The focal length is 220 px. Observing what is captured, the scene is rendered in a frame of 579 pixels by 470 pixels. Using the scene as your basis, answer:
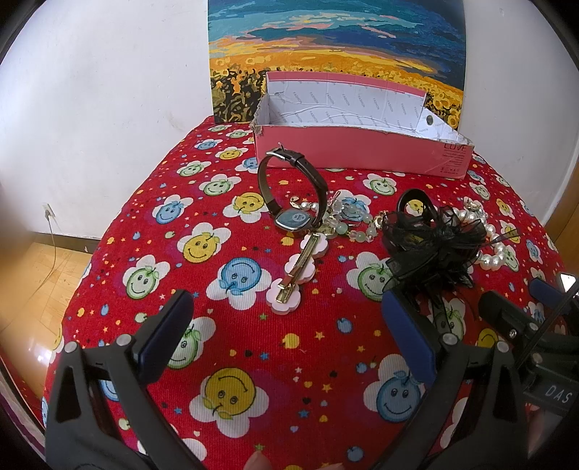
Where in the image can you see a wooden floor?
(38, 267)

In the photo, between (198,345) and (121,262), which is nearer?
(198,345)

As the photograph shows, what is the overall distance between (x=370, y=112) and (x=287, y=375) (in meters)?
0.385

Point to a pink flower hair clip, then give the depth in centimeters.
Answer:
[298, 269], 13.0 centimeters

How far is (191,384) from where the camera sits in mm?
88

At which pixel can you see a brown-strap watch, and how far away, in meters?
[290, 202], 0.188 meters

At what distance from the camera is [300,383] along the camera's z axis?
91 millimetres

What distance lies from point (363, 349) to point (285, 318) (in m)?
0.047

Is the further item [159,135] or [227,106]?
[159,135]

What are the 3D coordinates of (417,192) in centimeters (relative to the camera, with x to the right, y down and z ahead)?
(9.0, -2.6, 13.2)

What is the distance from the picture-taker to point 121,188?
0.541m

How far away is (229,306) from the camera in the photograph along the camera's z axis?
4.82 inches

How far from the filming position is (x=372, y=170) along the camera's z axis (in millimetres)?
227

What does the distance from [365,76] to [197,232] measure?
330 mm

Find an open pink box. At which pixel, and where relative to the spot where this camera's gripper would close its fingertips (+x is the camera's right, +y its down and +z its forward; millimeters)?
[362,151], offset (78, -116, 78)

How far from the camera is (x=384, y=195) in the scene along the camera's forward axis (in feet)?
0.639

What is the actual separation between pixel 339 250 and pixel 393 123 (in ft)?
1.034

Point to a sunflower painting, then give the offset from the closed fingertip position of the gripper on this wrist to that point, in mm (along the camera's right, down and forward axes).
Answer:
[336, 54], offset (83, -328, 147)

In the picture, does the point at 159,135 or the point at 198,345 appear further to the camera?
the point at 159,135

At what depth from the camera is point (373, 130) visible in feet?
0.614

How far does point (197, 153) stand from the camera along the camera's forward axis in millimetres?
268

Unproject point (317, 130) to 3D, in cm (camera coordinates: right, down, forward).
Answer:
(2.9, -9.4, 19.4)

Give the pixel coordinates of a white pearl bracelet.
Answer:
(495,262)
